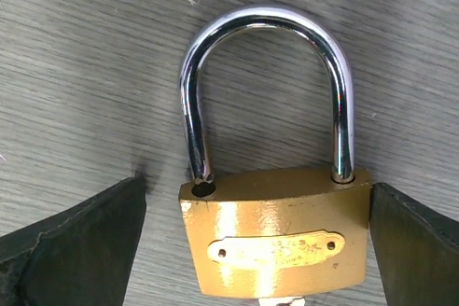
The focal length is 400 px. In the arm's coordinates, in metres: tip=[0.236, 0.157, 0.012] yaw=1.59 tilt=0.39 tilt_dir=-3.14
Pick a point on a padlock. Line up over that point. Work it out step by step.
Padlock: pixel (277, 221)
Spot straight below the gripper: (253, 186)
Error right in the image ≈ 0.009 m
Error up in the image ≈ -0.002 m
Image right, in the arm's axes = (cos(yaw), sin(yaw)) = (cos(1.59), sin(1.59)) = (-0.019, 1.000)
Image up, in the arm's axes = (-sin(yaw), cos(yaw)) = (-1.000, -0.019)
Move = error right × image right + error up × image up = 0.009 × (-0.019, 1.000) + (-0.002) × (-1.000, -0.019) = (0.002, 0.009) m
Goal = tip + move = (0.236, 0.157) + (0.002, 0.009) = (0.238, 0.166) m
Length of the move = √(0.002² + 0.009²) = 0.009 m
Already lined up (within 0.02 m)? 0.009 < 0.02, so yes
